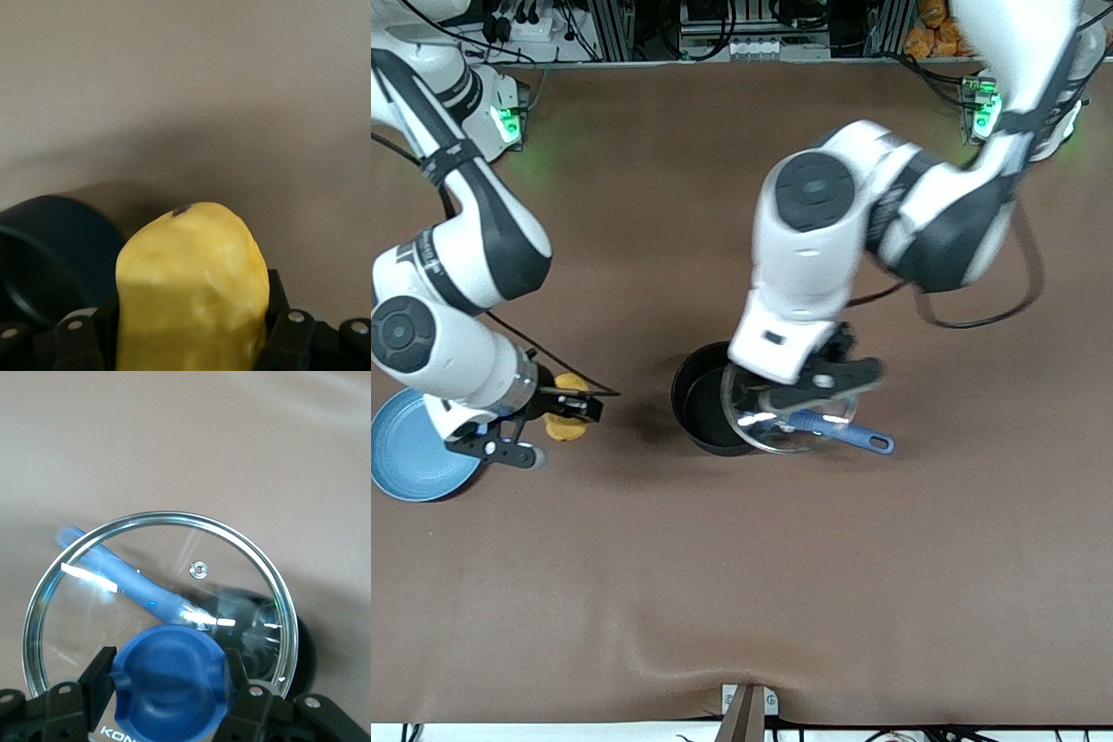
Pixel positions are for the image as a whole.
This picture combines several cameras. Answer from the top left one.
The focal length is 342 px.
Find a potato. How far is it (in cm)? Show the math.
Location: (190, 287)
Edge pixels: (116, 286), (269, 286)
Size in the image = 269 - 116 = 153 px
Physical size: about 5.7 cm
Distance = focal length * physical size / size in the image = 342 * 5.7 / 153 = 12.7 cm
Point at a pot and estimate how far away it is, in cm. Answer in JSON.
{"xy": [7, 279], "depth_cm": 35.5}
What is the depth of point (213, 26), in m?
0.267
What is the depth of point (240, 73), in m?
0.272
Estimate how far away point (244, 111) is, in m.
0.278
